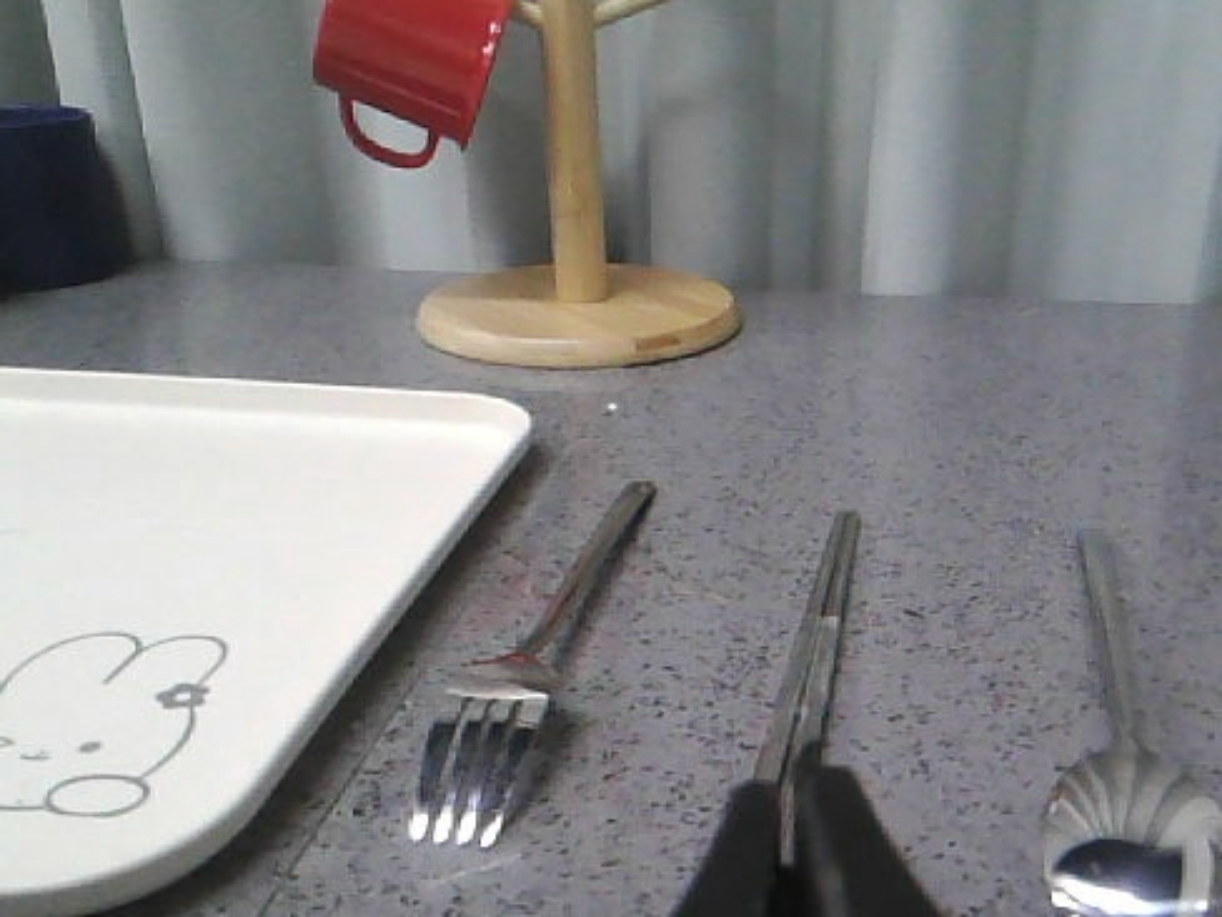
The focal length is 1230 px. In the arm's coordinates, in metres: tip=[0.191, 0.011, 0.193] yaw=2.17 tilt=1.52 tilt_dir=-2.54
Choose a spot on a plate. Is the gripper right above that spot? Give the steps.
Plate: at (206, 547)
Where the gripper would land: below the image
Gap right in the image: about -0.172 m
Gap up in the image: about 0.234 m
Image right, in the arm's axes = (cos(yaw), sin(yaw)) = (cos(2.17), sin(2.17)) = (-0.564, 0.826)
Image up, in the arm's axes = (-sin(yaw), cos(yaw)) = (-0.826, -0.564)
Move = gap right * image right + gap up * image up = -0.172 * (-0.564, 0.826) + 0.234 * (-0.826, -0.564) = (-0.096, -0.274) m
New position = tip + move = (0.191, 0.011) + (-0.096, -0.274) = (0.095, -0.263) m
Distance to move = sqrt((-0.096)^2 + (-0.274)^2) = 0.290 m
Lined up (within 0.02 m)? 0.290 >= 0.02, so no
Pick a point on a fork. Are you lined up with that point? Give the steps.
Fork: at (477, 747)
Where the gripper would land: below the image
Gap right in the image: about -0.071 m
Gap up in the image: about 0.134 m
Image right, in the arm's axes = (cos(yaw), sin(yaw)) = (cos(2.17), sin(2.17)) = (-0.564, 0.826)
Image up, in the arm's axes = (-sin(yaw), cos(yaw)) = (-0.826, -0.564)
Move = gap right * image right + gap up * image up = -0.071 * (-0.564, 0.826) + 0.134 * (-0.826, -0.564) = (-0.071, -0.134) m
New position = tip + move = (0.191, 0.011) + (-0.071, -0.134) = (0.120, -0.123) m
Distance to move = sqrt((-0.071)^2 + (-0.134)^2) = 0.152 m
Lined up (within 0.02 m)? 0.152 >= 0.02, so no
